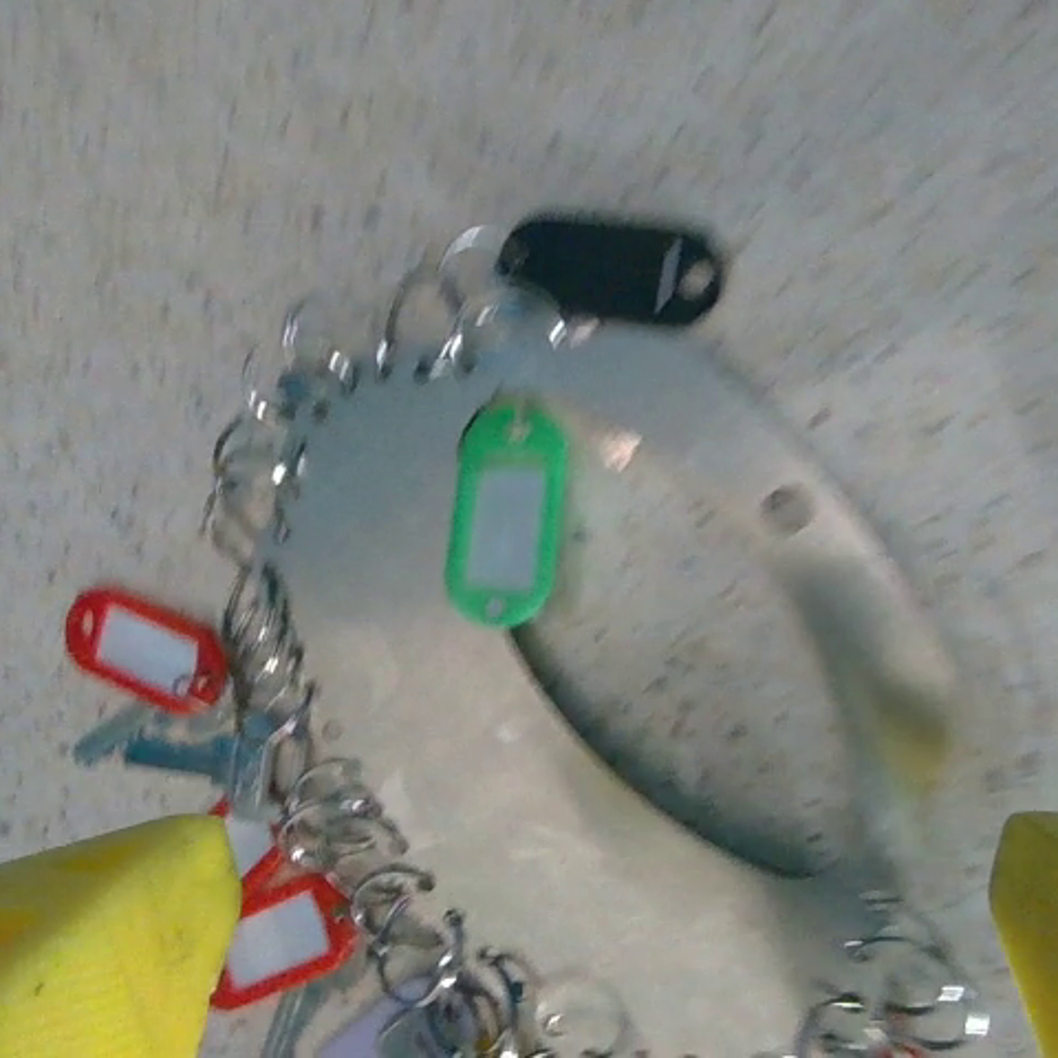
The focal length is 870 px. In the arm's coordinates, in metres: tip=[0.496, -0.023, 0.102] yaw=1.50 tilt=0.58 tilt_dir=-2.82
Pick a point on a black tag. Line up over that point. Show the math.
Black tag: at (607, 265)
Spot straight below the gripper: (712, 737)
Error right in the image ≈ -0.019 m
Error up in the image ≈ 0.099 m
Image right, in the arm's axes = (cos(yaw), sin(yaw)) = (cos(1.50), sin(1.50)) = (0.071, 0.997)
Image up, in the arm's axes = (-sin(yaw), cos(yaw)) = (-0.997, 0.071)
Move = error right × image right + error up × image up = -0.019 × (0.071, 0.997) + 0.099 × (-0.997, 0.071) = (-0.100, -0.012) m
Target = tip + move = (0.496, -0.023) + (-0.100, -0.012) = (0.396, -0.035) m
Length of the move = √((-0.100)² + (-0.012)²) = 0.101 m
Lined up before moving (within 0.02 m)? 0.101 ≥ 0.02, so no
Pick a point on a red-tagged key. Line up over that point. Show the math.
Red-tagged key: at (126, 640)
Spot straight below the gripper: (712, 737)
Error right in the image ≈ -0.145 m
Error up in the image ≈ 0.019 m
Image right, in the arm's axes = (cos(yaw), sin(yaw)) = (cos(1.50), sin(1.50)) = (0.071, 0.997)
Image up, in the arm's axes = (-sin(yaw), cos(yaw)) = (-0.997, 0.071)
Move = error right × image right + error up × image up = -0.145 × (0.071, 0.997) + 0.019 × (-0.997, 0.071) = (-0.029, -0.143) m
Target = tip + move = (0.496, -0.023) + (-0.029, -0.143) = (0.467, -0.166) m
Length of the move = √((-0.029)² + (-0.143)²) = 0.146 m
Lined up before moving (within 0.02 m)? 0.146 ≥ 0.02, so no
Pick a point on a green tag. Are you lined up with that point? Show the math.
Green tag: at (503, 538)
Spot straight below the gripper: (712, 737)
Error right in the image ≈ -0.041 m
Error up in the image ≈ 0.040 m
Image right, in the arm's axes = (cos(yaw), sin(yaw)) = (cos(1.50), sin(1.50)) = (0.071, 0.997)
Image up, in the arm's axes = (-sin(yaw), cos(yaw)) = (-0.997, 0.071)
Move = error right × image right + error up × image up = -0.041 × (0.071, 0.997) + 0.040 × (-0.997, 0.071) = (-0.043, -0.038) m
Target = tip + move = (0.496, -0.023) + (-0.043, -0.038) = (0.453, -0.061) m
Length of the move = √((-0.043)² + (-0.038)²) = 0.057 m
Lined up (within 0.02 m)? 0.057 ≥ 0.02, so no
